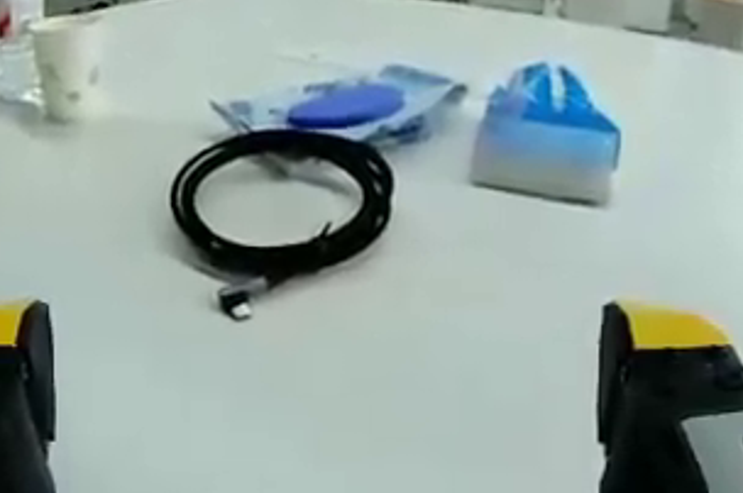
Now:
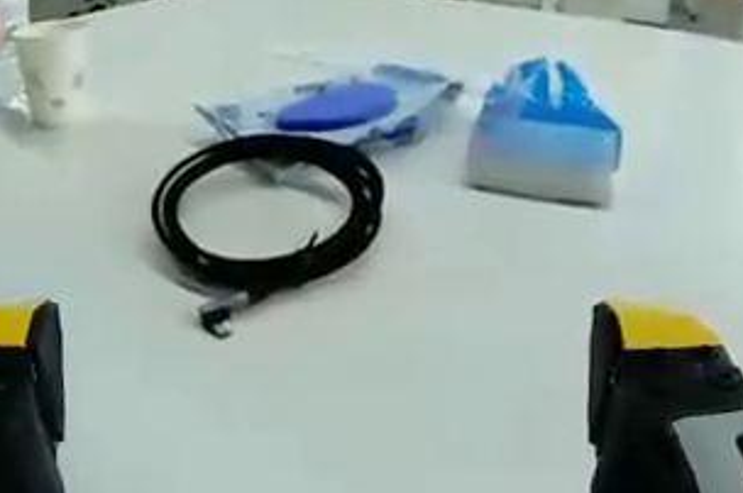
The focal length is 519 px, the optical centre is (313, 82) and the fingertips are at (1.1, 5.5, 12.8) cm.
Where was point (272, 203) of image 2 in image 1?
[286, 195]
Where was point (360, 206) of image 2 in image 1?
[371, 200]
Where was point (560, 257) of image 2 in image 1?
[563, 254]
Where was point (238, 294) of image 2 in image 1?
[256, 279]
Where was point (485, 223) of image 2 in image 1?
[490, 219]
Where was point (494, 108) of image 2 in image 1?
[498, 109]
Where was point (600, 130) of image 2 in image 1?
[600, 132]
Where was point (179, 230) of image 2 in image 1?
[197, 218]
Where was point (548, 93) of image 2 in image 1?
[550, 96]
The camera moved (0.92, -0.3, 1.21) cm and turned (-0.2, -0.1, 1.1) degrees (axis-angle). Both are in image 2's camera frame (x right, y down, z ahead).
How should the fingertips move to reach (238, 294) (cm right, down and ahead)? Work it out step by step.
In image 1: (256, 279)
Lens distortion: large, but it mostly cancels out here
Without the rotation = (256, 279) rotated by (0.2, 0.1, -1.1) degrees = (261, 278)
Disparity in x = 261 - 238 = 23 px
Pixels from centre = 261 - 313 = -52 px
Depth = (focal length * move right - pixels from centre * move ahead) / disparity = (519 * 0.92 - (-52) * 1.21) / 23 = (477.48 - (-62.92)) / 23 = 540.4 / 23 = 23.5 cm
Right of the camera ≈ -3.7 cm
Down from the camera ≈ 10.3 cm
Offset = (right, down, depth) - fingertips = (-3.7, 10.3, 23.5) - (1.1, 5.5, 12.8) = (-4.8, 4.8, 10.7) cm
If I closed now, would that point be between the fingertips? no
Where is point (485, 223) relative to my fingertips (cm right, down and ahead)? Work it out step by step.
In image 1: (490, 219)
Lens distortion: too large to triangulate
Depth by eye ≈ 29.7 cm
Right of the camera ≈ 10.5 cm
Down from the camera ≈ 8.7 cm
Offset = (right, down, depth) - fingertips = (10.5, 8.7, 29.7) - (1.1, 5.5, 12.8) = (9.4, 3.2, 16.9) cm
If I closed now, would that point be between the fingertips? no
